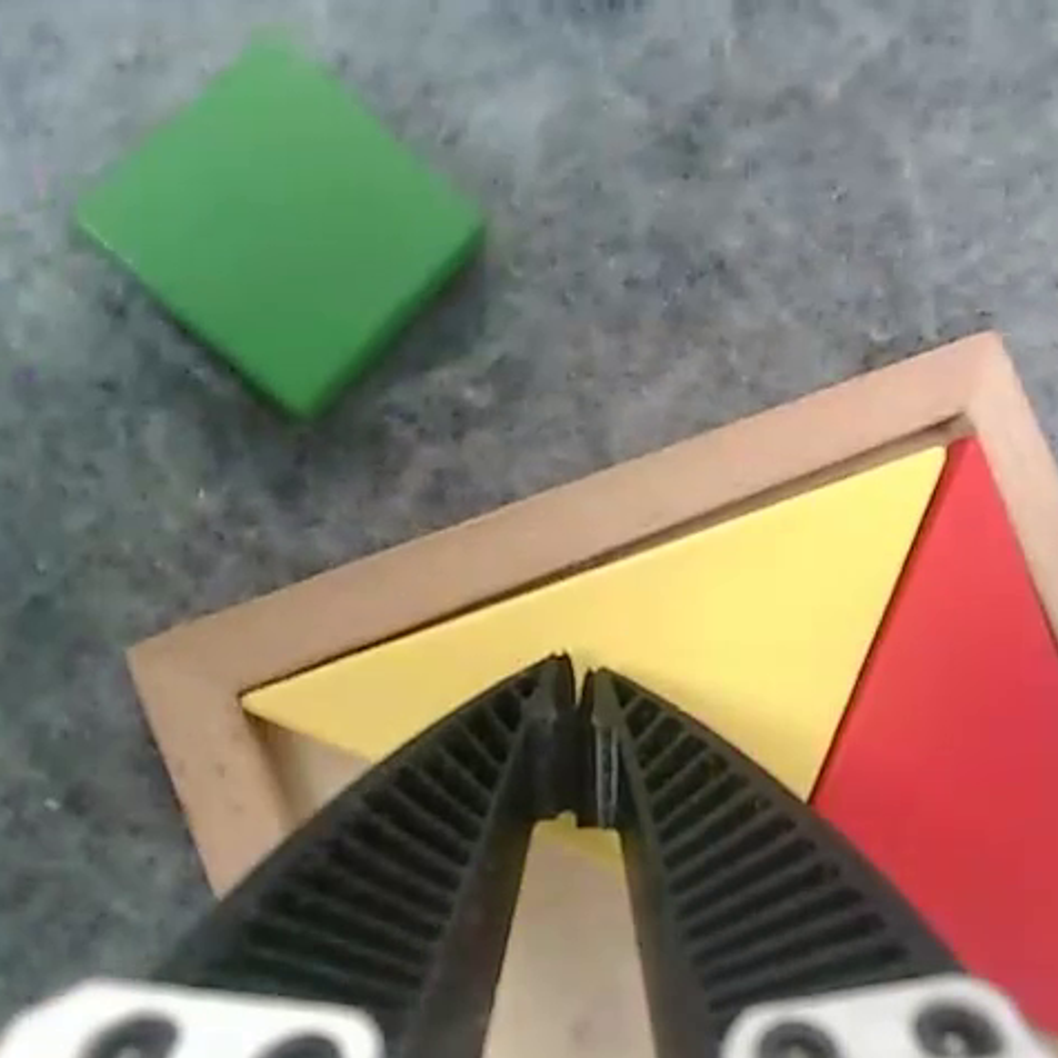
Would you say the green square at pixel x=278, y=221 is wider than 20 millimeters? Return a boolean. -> true
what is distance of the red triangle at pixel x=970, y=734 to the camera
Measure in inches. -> 6.1 inches from the camera.
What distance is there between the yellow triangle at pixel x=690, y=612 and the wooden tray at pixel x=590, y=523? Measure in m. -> I'd say 0.020 meters.
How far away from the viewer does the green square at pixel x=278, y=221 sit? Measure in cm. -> It's roughly 13.4 centimeters from the lens.
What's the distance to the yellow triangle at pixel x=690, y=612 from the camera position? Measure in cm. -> It's roughly 14.7 centimeters from the lens.
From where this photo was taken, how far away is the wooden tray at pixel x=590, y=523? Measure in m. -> I'd say 0.146 meters.
